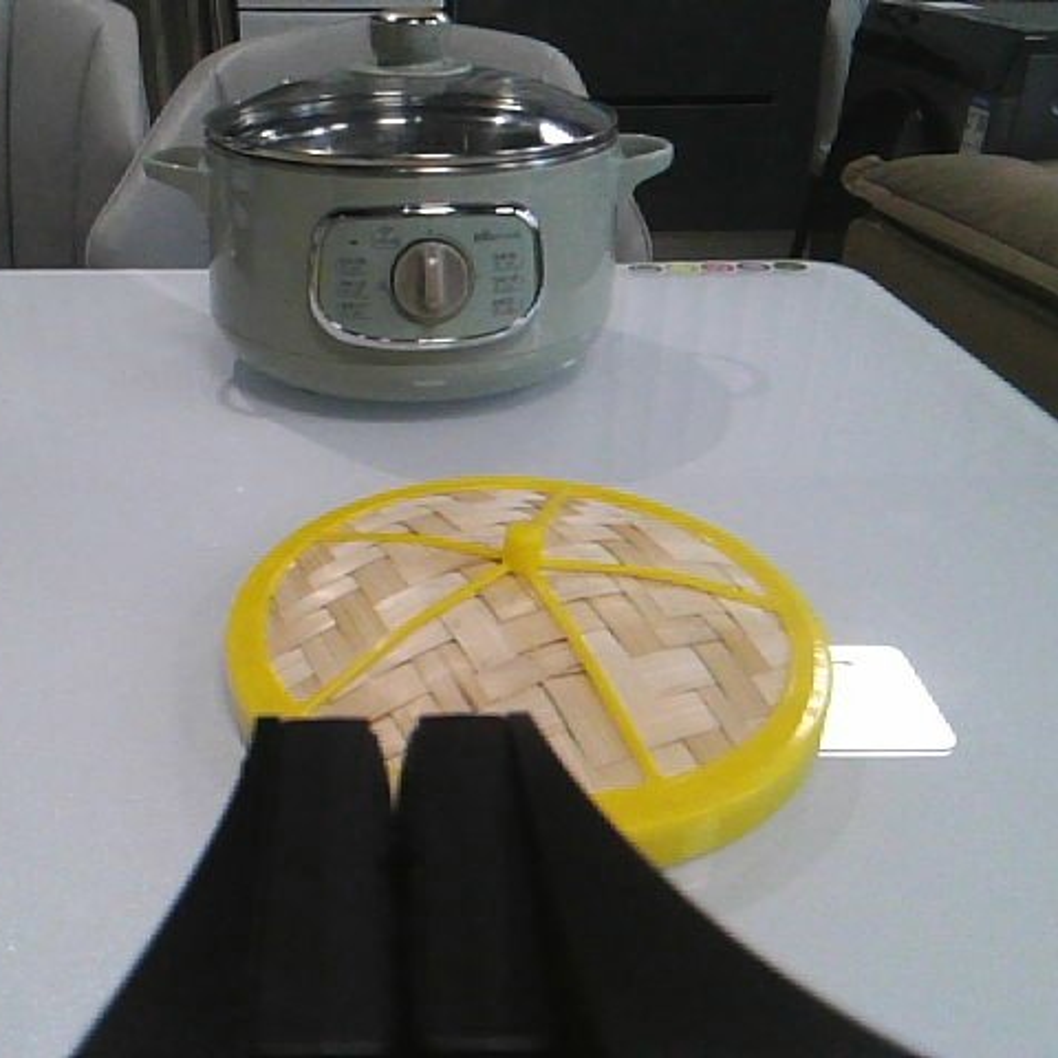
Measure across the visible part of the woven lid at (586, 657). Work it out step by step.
Actual span ≈ 21.3 cm
Opposite edges: (279, 549), (819, 739)
Span in the image = √((819 - 279)² + (739 - 549)²) = 572 px
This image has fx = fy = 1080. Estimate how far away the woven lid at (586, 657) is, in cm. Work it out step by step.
Depth = focal length · actual span / span in the image = 1080 · 21.3 / 572 = 40.2 cm
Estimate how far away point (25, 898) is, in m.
0.32
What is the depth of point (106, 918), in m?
0.31
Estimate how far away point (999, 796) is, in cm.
35.0
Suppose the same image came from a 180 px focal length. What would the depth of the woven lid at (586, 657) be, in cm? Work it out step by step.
Depth = focal length · actual span / span in the image = 180 · 21.3 / 572 = 6.7 cm
